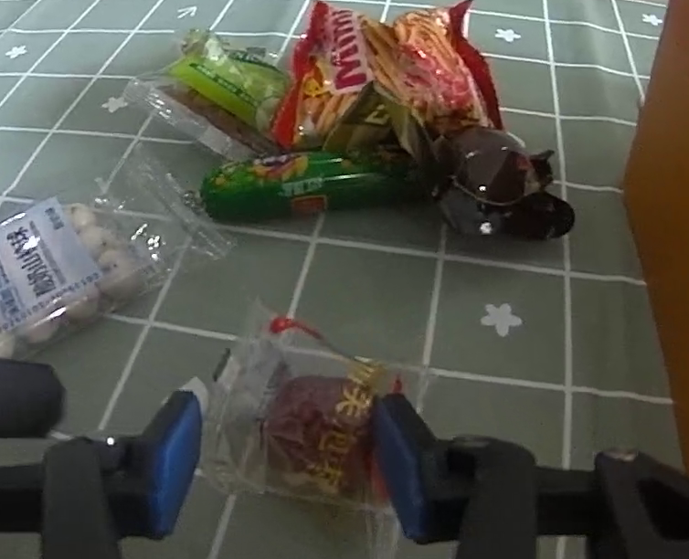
What's the 3D distance pixel (364, 342) to pixel (339, 532)? In cm, please.
=> 6.7
Is it the case that pixel (539, 323) is closer to the camera than pixel (643, 62)?
=> Yes
How far are pixel (470, 262) and pixel (643, 62) from each other? In cm, please.
=> 19.2
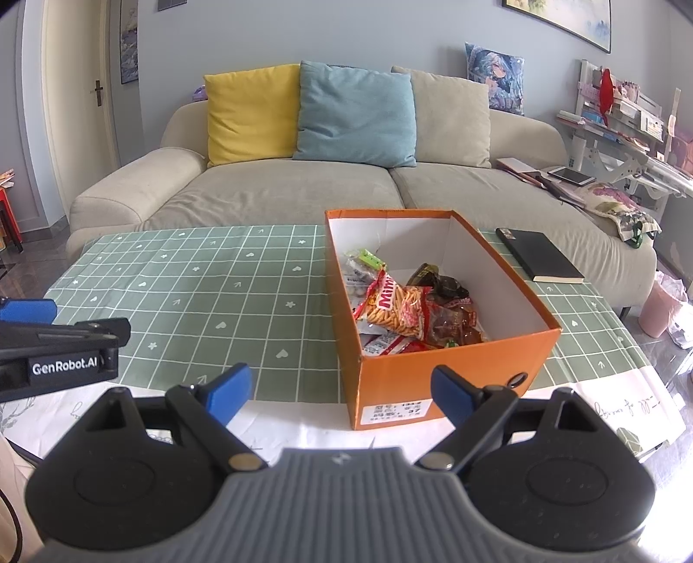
What's the 3D distance pixel (306, 151) to pixel (389, 357)? In cm, please.
=> 103.9
Is it the case that pixel (389, 357) is closer to the camera than pixel (306, 151)?
=> Yes
How far are pixel (198, 166) and pixel (468, 151) from each other? In cm, please.
=> 110.6
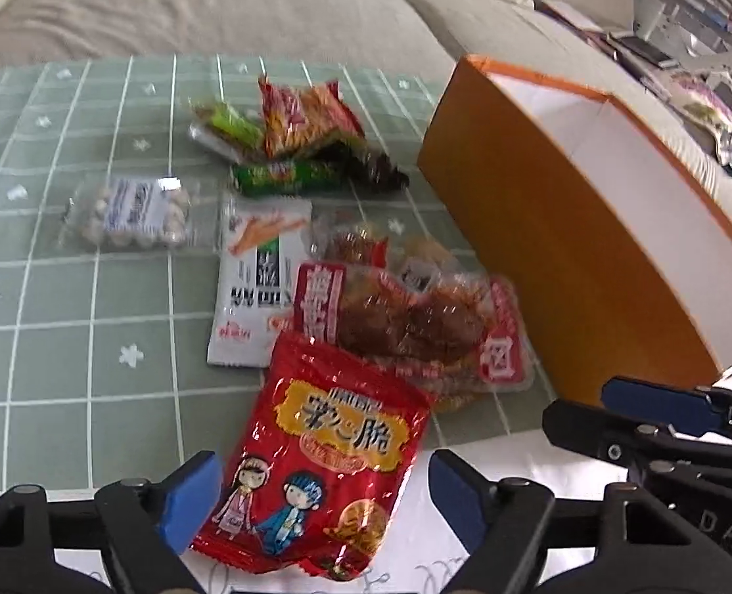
What's the 3D distance pixel (64, 534) to pixel (296, 444)? In cm, please.
=> 14.6
Is it the case that pixel (64, 534) is closer to the camera than pixel (264, 170)?
=> Yes
How far are pixel (25, 381) and pixel (155, 275) from each other? In cm, please.
=> 10.4
